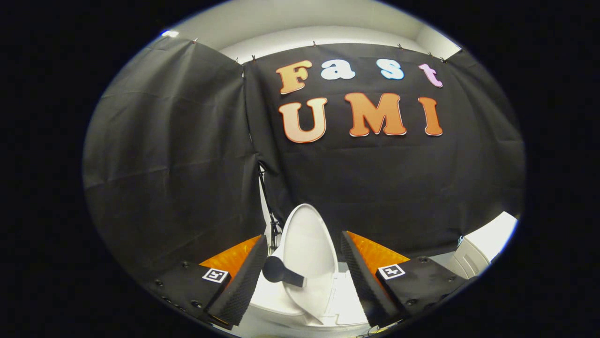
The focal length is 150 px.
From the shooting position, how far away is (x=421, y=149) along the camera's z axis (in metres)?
0.766

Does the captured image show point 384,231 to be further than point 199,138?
Yes

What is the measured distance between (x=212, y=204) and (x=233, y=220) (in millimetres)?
230

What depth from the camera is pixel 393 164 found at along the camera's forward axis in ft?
2.803

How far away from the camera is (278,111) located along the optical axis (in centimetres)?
97.1

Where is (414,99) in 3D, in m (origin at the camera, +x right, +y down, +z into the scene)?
(0.733, -0.545, 0.687)

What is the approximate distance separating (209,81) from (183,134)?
409mm

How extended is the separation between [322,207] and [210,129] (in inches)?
38.37

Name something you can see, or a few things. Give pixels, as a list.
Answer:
- toilet lid [307,248]

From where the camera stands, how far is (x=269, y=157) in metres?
1.060

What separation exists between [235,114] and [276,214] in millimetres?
971

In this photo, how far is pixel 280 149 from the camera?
1.061m

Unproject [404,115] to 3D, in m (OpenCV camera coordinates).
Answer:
(0.641, -0.409, 0.746)

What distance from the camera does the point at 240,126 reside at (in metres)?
0.920

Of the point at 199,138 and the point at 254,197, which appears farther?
the point at 254,197

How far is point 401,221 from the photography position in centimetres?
92.8

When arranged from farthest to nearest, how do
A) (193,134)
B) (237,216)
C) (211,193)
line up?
(237,216) > (211,193) > (193,134)

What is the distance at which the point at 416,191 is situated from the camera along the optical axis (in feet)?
2.760
